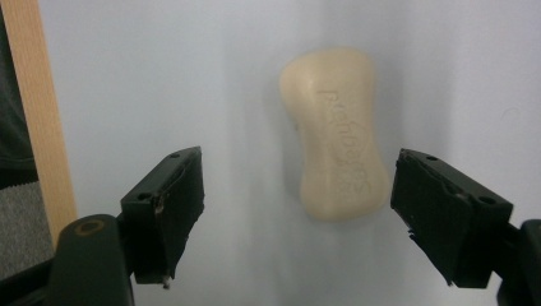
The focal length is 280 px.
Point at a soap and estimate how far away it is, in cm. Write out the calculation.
Position in the image: (327, 78)
Endpoints: (322, 50), (348, 219)
Apparent size = √((348 − 322)² + (219 − 50)²) = 171 px
Actual size ≈ 9.0 cm
Distance from the camera = focal length × actual size ÷ apparent size = 280 × 9.0 ÷ 171 = 14.7 cm
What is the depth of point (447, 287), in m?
0.201
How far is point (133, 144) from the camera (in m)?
0.164
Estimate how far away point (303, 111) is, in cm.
14.1
